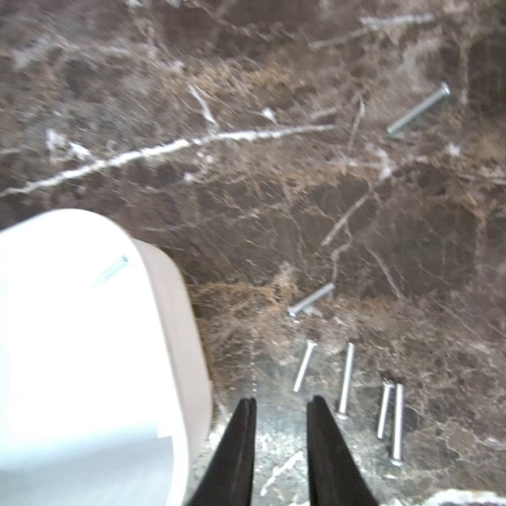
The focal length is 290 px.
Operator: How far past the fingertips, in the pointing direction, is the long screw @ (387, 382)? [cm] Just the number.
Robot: 6.3
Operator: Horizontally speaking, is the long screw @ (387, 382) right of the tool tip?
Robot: Yes
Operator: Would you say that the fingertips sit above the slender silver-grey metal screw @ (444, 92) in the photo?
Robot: No
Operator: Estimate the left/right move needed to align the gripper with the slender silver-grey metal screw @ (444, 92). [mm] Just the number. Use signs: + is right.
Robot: +104
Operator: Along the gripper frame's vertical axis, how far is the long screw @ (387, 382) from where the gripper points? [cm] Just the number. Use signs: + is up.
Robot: -5.8
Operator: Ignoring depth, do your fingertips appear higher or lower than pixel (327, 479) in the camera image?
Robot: Higher
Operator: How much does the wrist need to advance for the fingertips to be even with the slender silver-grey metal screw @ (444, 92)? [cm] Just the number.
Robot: 14.1
